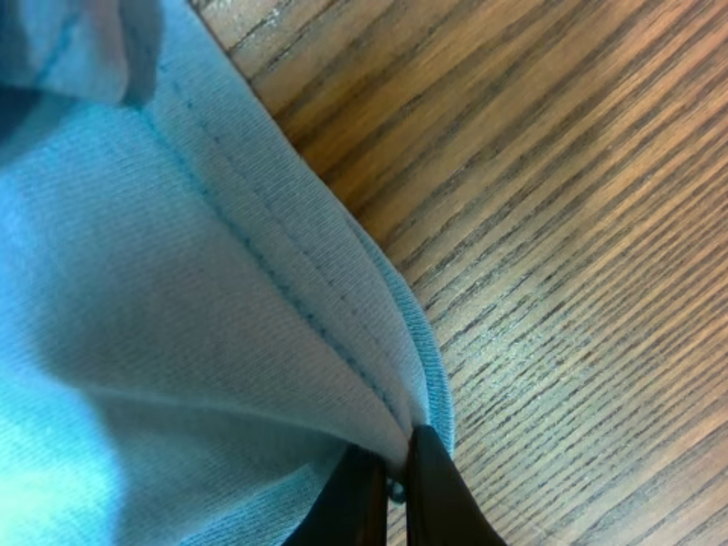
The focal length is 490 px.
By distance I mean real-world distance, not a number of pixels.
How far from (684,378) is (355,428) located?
0.244 ft

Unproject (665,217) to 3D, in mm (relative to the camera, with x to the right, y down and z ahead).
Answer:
(58, -11, 90)

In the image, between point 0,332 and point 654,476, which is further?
point 654,476

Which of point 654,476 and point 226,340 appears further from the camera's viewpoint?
point 654,476

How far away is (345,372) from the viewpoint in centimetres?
8.7

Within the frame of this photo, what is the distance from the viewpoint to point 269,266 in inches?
3.25

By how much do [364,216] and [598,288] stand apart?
0.160ft

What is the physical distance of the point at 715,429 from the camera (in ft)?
0.358

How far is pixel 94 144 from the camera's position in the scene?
0.075 m

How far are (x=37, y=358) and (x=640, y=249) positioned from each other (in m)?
0.107

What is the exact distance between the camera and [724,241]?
93mm

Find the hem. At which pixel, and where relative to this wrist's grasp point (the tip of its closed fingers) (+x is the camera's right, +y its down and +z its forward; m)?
(367,349), offset (-0.005, -0.021, -0.007)

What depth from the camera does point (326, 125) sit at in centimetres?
8.0

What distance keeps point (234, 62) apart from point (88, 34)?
19 mm

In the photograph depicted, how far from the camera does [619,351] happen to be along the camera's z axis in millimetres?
100

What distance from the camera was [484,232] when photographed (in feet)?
0.291

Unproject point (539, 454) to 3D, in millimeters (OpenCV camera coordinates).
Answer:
(39, 40, 107)
